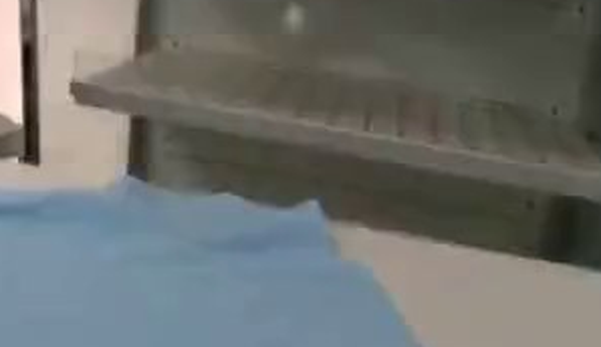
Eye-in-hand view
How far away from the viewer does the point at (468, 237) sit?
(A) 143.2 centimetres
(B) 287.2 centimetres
(A) 143.2 centimetres
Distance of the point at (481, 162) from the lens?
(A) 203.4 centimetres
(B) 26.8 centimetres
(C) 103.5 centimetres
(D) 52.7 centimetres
(C) 103.5 centimetres
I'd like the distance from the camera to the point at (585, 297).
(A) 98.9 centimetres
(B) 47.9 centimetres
(B) 47.9 centimetres
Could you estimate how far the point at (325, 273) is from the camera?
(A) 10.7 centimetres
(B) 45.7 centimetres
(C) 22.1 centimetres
(B) 45.7 centimetres
